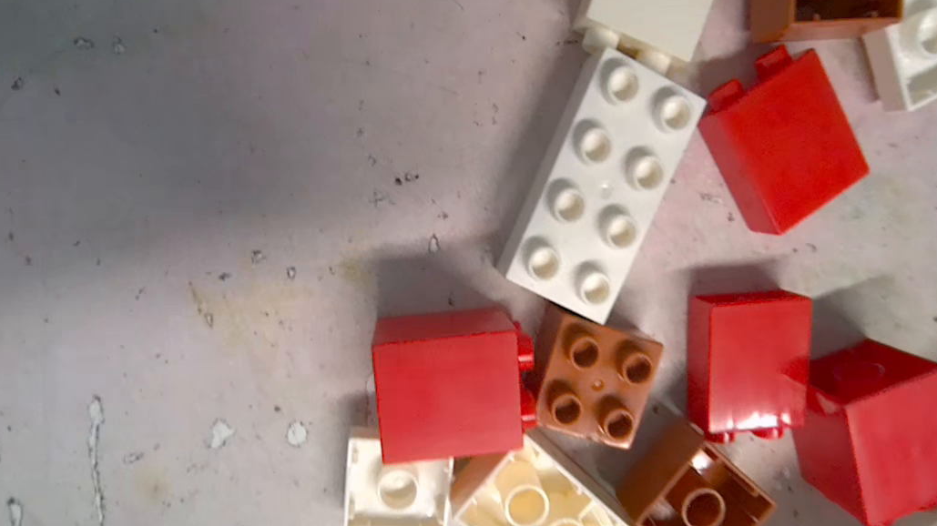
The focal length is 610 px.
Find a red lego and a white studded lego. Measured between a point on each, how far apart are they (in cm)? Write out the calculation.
Red lego: at (779, 134), depth ≈ 17.4 cm
White studded lego: at (633, 116), depth ≈ 16.7 cm
Difference across the image ≈ 4.4 cm
Depth difference = 17.4 - 16.7 = 0.7 cm
Distance = sqrt(difference across the image^2 + depth difference^2) = sqrt(4.4^2 + 0.7^2) = 4.5 cm
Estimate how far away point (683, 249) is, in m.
0.192
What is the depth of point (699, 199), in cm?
18.9
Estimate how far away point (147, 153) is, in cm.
17.3
